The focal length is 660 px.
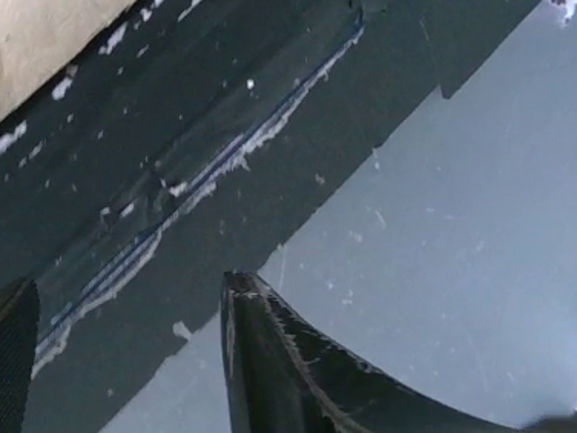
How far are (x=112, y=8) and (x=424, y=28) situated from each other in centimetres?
13.3

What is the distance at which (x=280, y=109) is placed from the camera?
233mm

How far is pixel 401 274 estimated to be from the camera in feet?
1.077

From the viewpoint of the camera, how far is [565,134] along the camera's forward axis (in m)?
0.376

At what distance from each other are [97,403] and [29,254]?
0.227 feet

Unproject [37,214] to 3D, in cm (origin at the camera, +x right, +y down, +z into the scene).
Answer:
(-7.5, 0.0, 18.9)

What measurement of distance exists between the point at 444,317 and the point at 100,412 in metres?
0.205

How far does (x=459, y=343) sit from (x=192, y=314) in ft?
0.668

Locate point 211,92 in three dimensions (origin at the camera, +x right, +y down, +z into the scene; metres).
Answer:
(-0.026, -0.040, 0.213)

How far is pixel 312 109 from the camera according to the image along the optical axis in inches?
9.56

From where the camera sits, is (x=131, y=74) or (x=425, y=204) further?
(x=425, y=204)

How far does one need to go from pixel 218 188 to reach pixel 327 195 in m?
0.055

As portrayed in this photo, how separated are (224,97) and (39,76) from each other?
65 mm

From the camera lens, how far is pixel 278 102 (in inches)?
9.16

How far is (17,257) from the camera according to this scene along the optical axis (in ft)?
0.624

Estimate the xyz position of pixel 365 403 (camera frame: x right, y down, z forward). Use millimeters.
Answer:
(8, 21, 79)

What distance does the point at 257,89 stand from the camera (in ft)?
0.738

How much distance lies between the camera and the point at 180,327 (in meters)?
0.245

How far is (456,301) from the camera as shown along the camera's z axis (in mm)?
377

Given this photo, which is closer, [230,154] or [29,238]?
[29,238]

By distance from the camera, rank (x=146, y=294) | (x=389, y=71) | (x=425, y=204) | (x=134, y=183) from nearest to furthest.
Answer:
1. (x=134, y=183)
2. (x=146, y=294)
3. (x=389, y=71)
4. (x=425, y=204)

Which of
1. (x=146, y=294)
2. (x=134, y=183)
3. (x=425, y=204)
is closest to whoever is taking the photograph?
(x=134, y=183)
